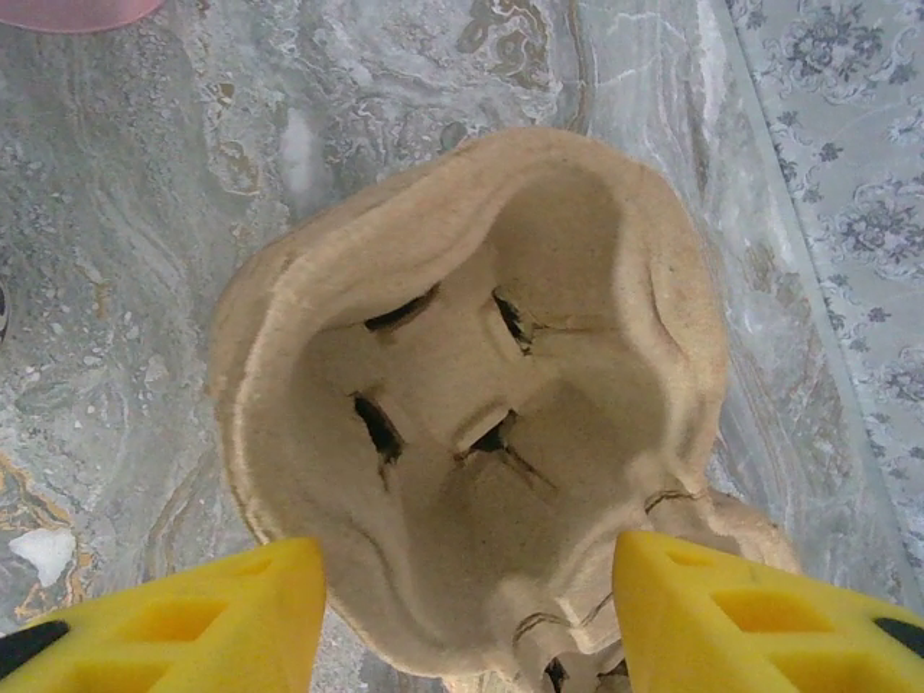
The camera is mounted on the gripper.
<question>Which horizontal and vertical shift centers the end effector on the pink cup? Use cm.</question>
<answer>Left: 14.0 cm, up: 9.2 cm.</answer>
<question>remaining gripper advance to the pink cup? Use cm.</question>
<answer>15.7 cm.</answer>
